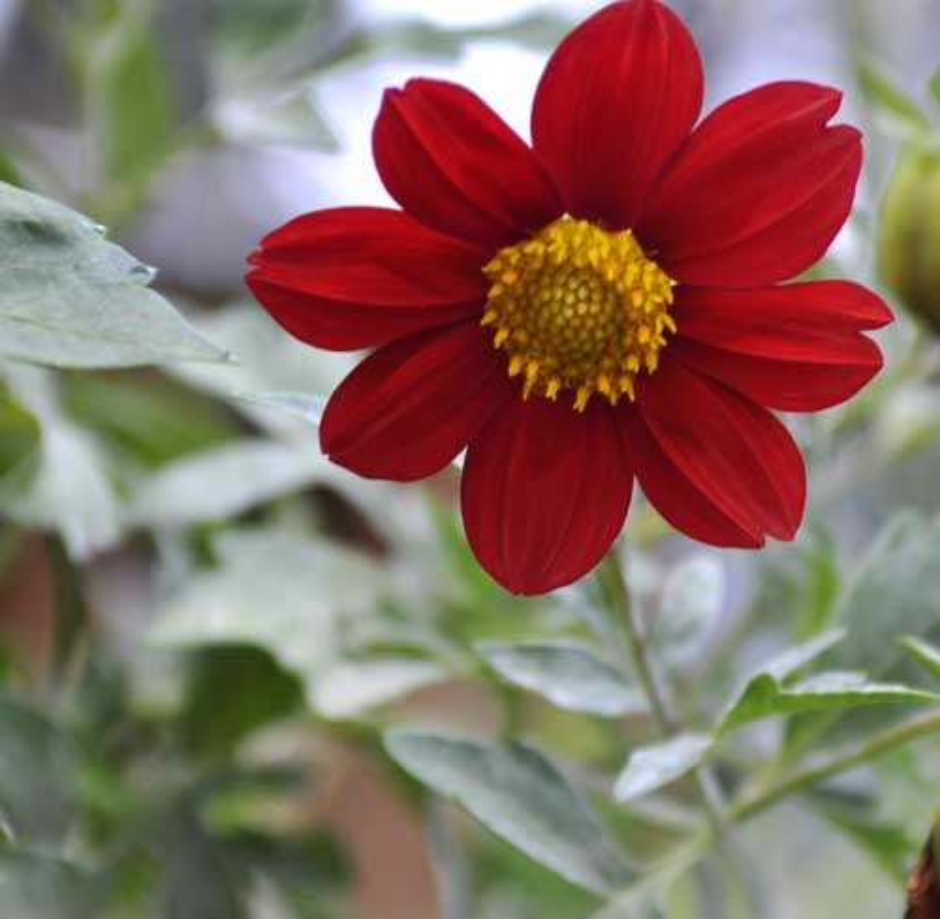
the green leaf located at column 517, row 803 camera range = 29 centimetres
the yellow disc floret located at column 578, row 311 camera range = 27 centimetres
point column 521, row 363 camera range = 26 centimetres
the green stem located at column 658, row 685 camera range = 30 centimetres
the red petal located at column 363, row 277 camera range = 25 centimetres
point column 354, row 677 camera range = 36 centimetres
